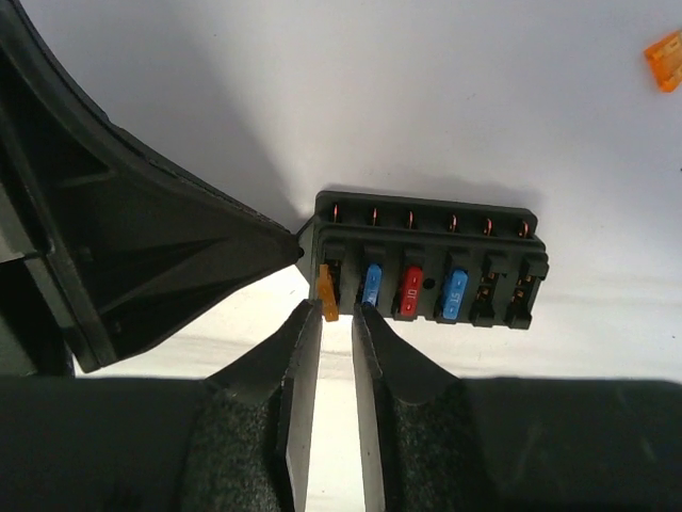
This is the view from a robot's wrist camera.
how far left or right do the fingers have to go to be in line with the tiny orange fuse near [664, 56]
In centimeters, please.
12.5 centimeters to the right
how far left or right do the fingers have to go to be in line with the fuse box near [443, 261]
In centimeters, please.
4.5 centimeters to the right
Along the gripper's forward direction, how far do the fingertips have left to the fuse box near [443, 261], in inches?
0.9 inches
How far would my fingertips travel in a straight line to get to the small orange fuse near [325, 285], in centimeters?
1.1 centimeters
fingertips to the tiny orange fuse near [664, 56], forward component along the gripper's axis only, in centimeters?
7.5 centimeters
